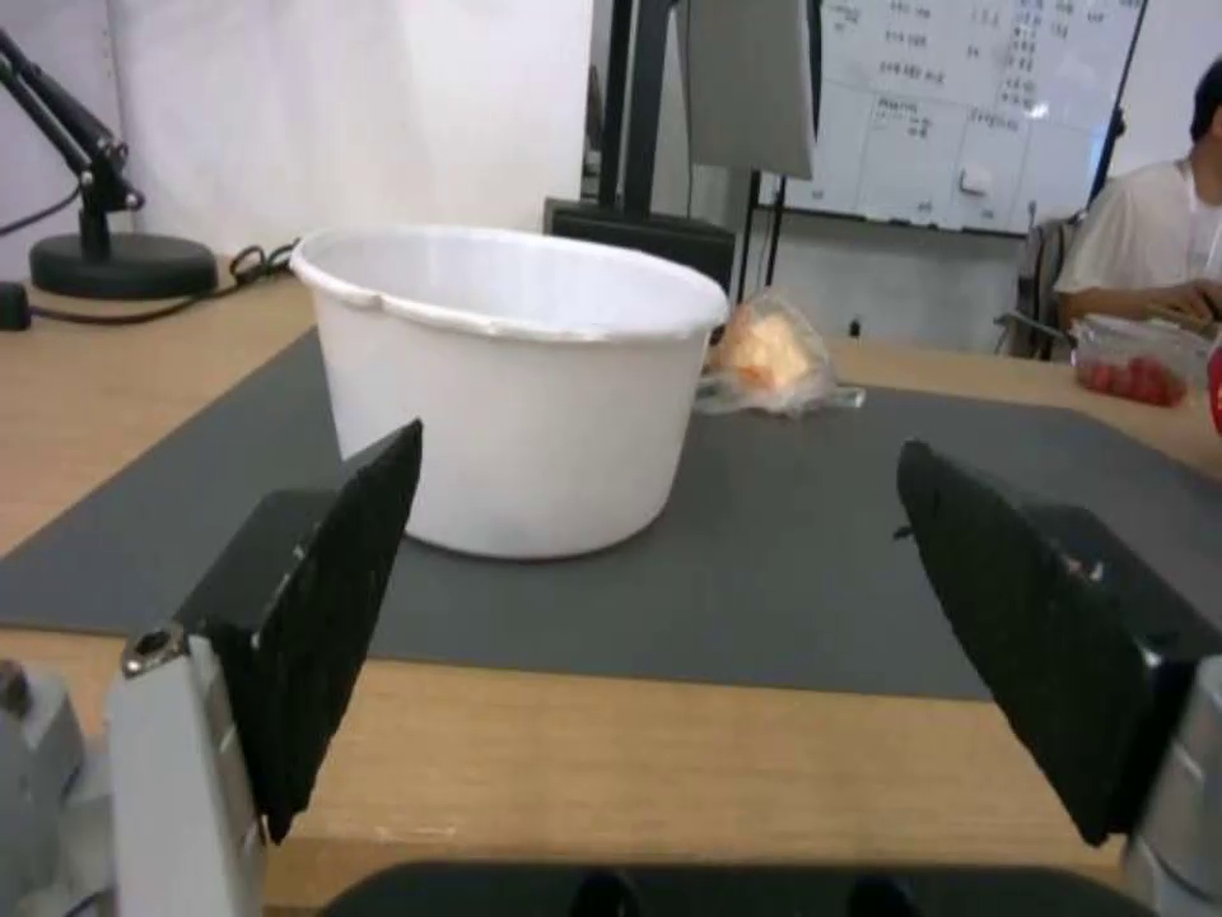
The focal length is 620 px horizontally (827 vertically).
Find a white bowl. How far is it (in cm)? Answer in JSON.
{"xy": [509, 381], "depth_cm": 24.9}
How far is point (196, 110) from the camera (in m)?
0.726
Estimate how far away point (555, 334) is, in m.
0.239
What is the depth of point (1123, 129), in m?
2.934
